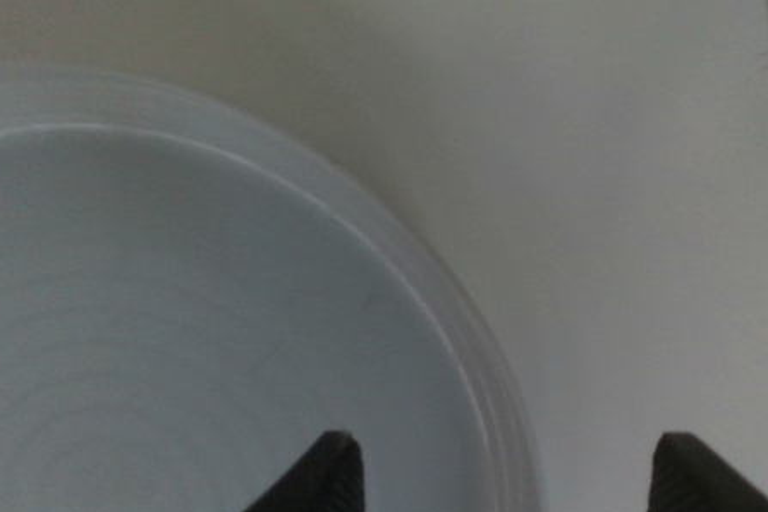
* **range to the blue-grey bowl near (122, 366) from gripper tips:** 3.7 inches
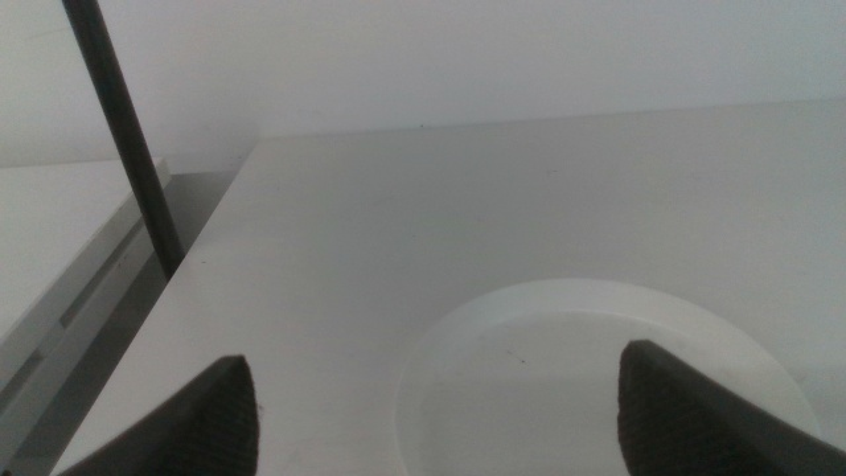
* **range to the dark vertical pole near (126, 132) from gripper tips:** 13.8 inches
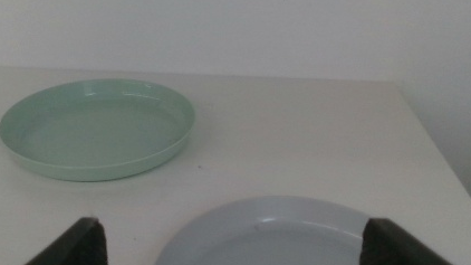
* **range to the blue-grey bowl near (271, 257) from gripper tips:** 9.6 inches
